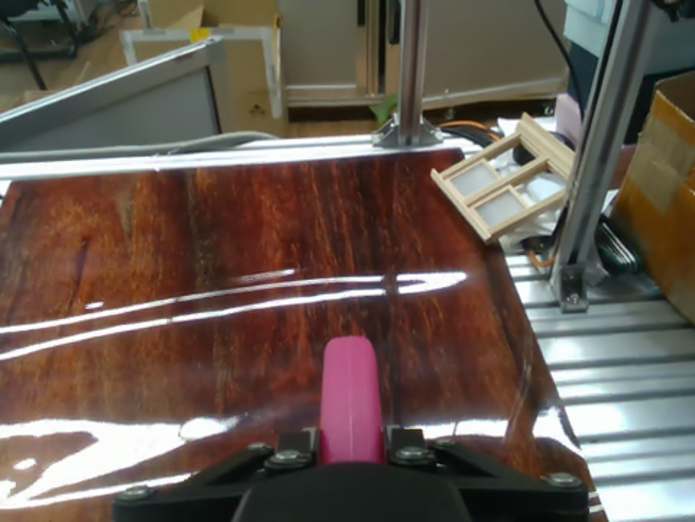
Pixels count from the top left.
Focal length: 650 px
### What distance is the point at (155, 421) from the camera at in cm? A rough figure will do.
61

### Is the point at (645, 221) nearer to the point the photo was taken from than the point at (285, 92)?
Yes.

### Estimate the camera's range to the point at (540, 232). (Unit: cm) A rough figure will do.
75

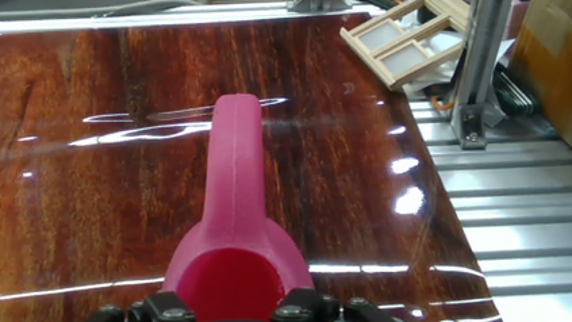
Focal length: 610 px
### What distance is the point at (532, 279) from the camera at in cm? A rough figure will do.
61

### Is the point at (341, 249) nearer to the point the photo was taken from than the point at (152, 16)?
Yes.

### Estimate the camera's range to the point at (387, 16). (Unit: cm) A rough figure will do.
88

